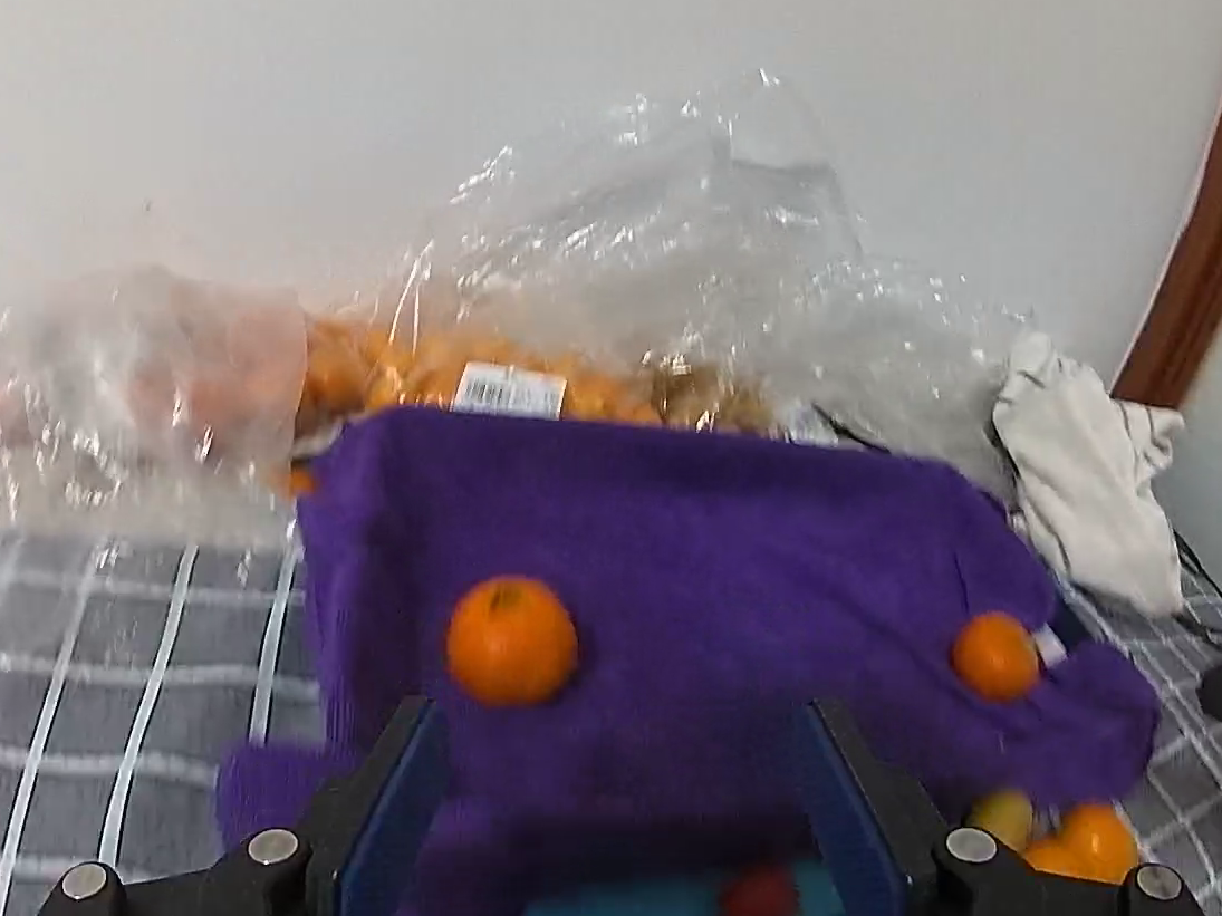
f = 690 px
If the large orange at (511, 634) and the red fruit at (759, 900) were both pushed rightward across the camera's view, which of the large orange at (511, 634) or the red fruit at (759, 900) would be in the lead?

the red fruit

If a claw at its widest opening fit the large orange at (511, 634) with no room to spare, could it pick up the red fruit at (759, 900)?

yes

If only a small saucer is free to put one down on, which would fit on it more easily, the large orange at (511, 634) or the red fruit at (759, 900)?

the red fruit

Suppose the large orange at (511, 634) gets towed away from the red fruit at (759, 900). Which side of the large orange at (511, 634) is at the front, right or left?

left

